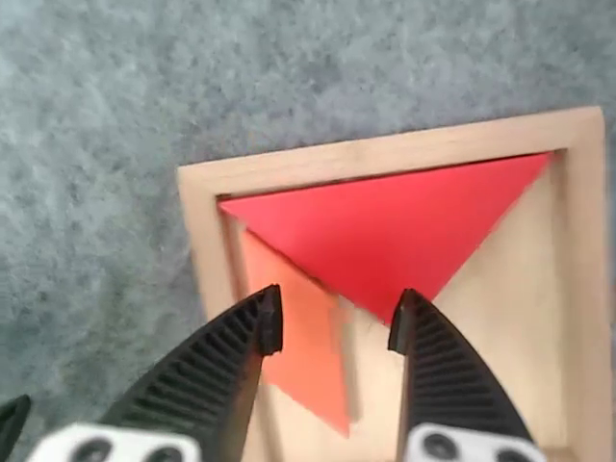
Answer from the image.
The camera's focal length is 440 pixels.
[request] distance from camera to the orange triangle at 302,361? Round it.
[reply] Approximately 0.15 metres.
[request] Along the viewing direction, how far away is the tray at 385,148? Round it.
[reply] Looks like 0.13 metres.
[request] Range to the red triangle at 385,231? Round it.
[reply] Maybe 0.13 metres.
[request] closer one? the surface at 40,231 / the surface at 598,252
[reply] The surface at 598,252 is in front.
[request] Please compute the straight-line distance between the red triangle at 385,231 and the orange triangle at 302,361. Round it.
[reply] Estimated: 0.05 metres.
